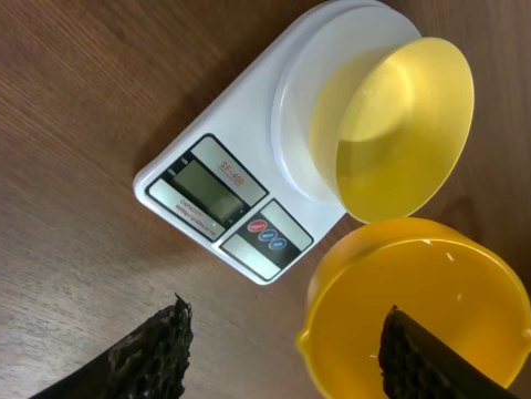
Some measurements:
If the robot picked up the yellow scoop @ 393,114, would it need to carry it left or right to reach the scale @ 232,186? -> left
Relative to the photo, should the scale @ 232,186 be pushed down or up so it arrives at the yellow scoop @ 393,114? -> up
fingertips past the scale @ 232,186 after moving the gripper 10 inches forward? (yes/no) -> yes
